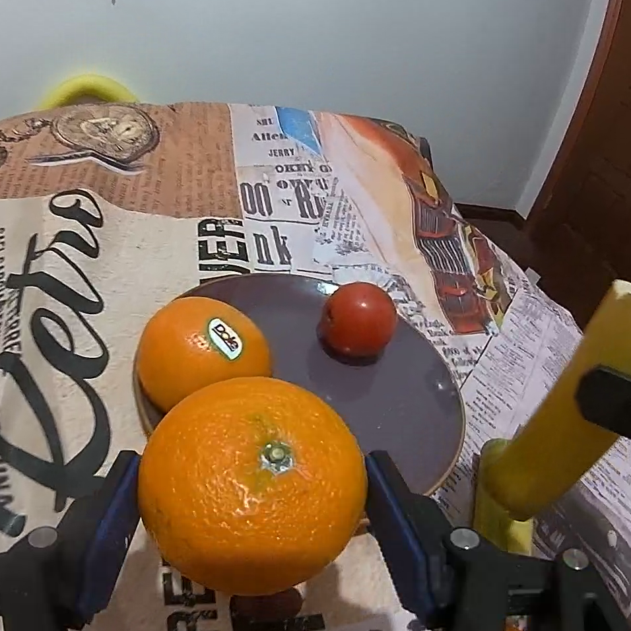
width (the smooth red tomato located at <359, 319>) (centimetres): 4.7
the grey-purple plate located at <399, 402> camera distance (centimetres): 23.8
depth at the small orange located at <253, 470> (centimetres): 8.9
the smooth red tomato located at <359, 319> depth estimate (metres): 0.241
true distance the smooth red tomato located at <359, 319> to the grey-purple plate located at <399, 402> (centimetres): 5.7
